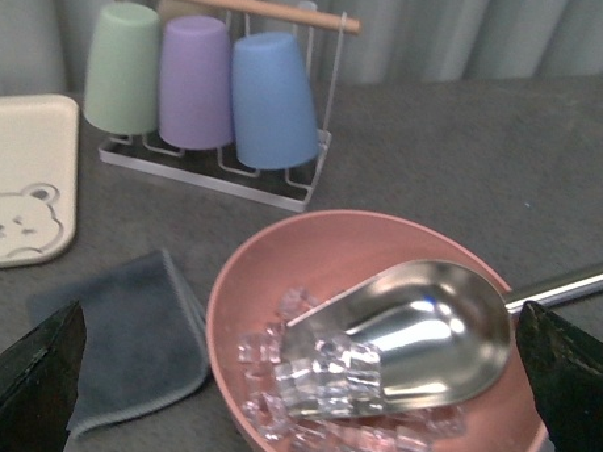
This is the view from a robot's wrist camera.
[request] How should I move, left or right, to get my gripper in line with the metal scoop? Return JSON.
[reply] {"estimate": "right"}
[request] How much reach is still needed along the approach axis to get level with the metal scoop, in meters? A rough figure will do. Return JSON.
[reply] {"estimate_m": 0.17}
[request] How distant is the pink bowl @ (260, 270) from the gripper fingertips, in meters? A rough figure will do. Return JSON.
[reply] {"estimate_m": 0.27}
